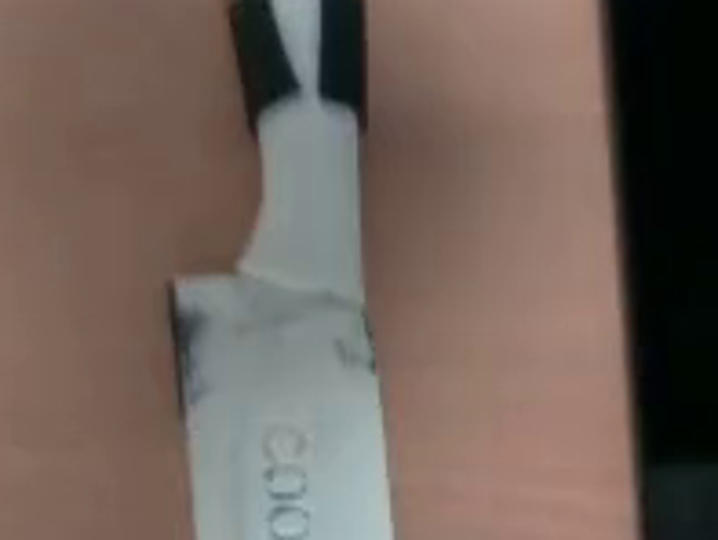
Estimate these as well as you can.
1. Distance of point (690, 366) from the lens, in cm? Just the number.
28.2
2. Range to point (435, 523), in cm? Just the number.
26.8
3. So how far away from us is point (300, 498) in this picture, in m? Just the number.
0.256
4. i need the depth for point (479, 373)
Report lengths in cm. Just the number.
28.0
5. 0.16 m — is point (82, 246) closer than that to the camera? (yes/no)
No.
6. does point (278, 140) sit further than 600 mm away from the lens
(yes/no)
No.
